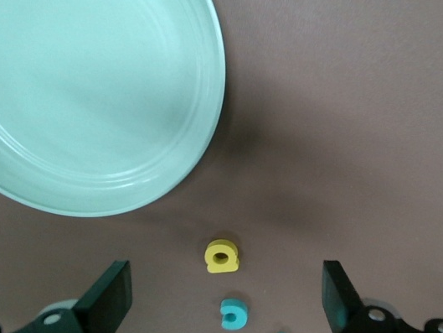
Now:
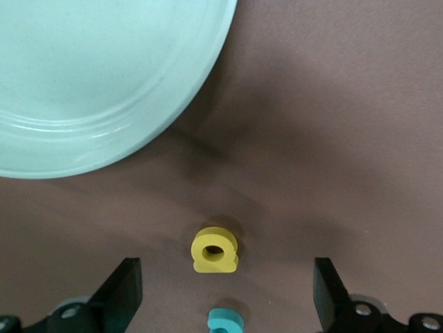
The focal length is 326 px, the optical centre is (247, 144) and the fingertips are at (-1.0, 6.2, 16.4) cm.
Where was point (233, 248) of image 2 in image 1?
[234, 254]
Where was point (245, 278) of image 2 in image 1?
[245, 274]
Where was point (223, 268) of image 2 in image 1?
[228, 269]
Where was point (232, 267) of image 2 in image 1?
[235, 267]
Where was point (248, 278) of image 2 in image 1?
[247, 274]
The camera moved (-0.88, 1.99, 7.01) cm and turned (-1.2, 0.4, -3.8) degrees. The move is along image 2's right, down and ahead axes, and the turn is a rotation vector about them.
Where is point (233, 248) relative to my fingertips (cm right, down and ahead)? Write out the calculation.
Match in image 1: (234, 254)
Lens distortion: small
Corrected for the turn = (234, 254) rotated by (1.2, -0.4, 3.8) degrees = (225, 245)
Disparity in x = 225 - 233 = -8 px, too small to triangulate
Estimated depth: about 17.4 cm
Right of the camera = (x - centre x) * depth / focal length = (233 - 247) * 17.4 / 326 = -0.7 cm
Down from the camera = (y - centre y) * depth / focal length = (248 - 144) * 17.4 / 326 = 5.6 cm
Offset = (right, down, depth) - fingertips = (-0.7, 5.6, 17.4) - (-1.0, 6.2, 16.4) = (0.3, -0.6, 1.0) cm
If I closed now, would that point be between the fingertips? maybe
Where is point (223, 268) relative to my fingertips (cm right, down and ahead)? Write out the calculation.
Match in image 1: (228, 269)
Lens distortion: small
Corrected for the turn = (228, 269) rotated by (1.2, -0.4, 3.8) degrees = (218, 260)
Disparity in y = 260 - 268 = -8 px, too small to triangulate
Estimated depth: about 17.8 cm
Right of the camera = (x - centre x) * depth / focal length = (223 - 247) * 17.8 / 326 = -1.3 cm
Down from the camera = (y - centre y) * depth / focal length = (268 - 144) * 17.8 / 326 = 6.8 cm
Offset = (right, down, depth) - fingertips = (-1.3, 6.8, 17.8) - (-1.0, 6.2, 16.4) = (-0.3, 0.6, 1.4) cm
If I closed now, would that point be between the fingertips? maybe
